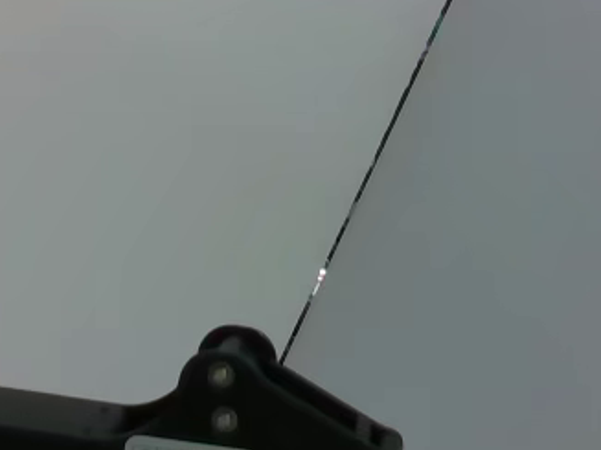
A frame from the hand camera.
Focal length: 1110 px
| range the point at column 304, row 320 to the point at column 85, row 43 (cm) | 27.3 |
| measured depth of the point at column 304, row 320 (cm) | 87.6 |
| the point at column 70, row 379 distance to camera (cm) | 78.3 |
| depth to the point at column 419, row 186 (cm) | 84.8 |
